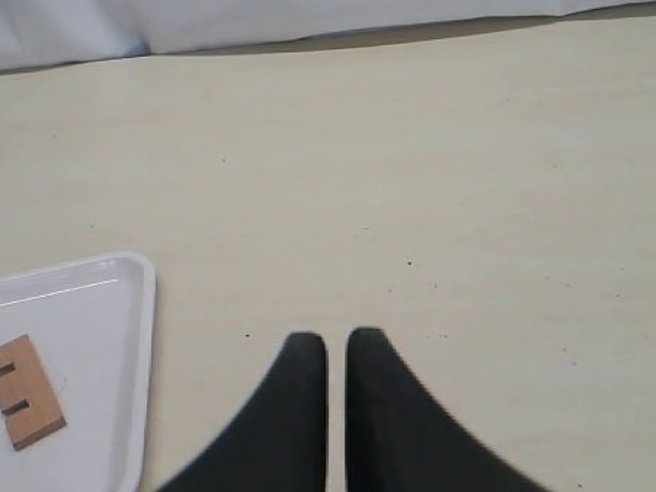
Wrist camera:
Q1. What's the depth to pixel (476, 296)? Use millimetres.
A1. 379 millimetres or so.

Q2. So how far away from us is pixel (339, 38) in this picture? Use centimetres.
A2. Pixel (339, 38) sits about 66.3 centimetres away.

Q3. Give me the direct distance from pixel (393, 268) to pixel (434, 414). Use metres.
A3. roughly 0.316 metres

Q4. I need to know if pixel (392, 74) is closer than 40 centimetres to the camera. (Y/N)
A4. N

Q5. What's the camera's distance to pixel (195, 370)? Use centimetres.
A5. Roughly 36.7 centimetres.

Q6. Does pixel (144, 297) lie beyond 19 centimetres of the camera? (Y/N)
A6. Y

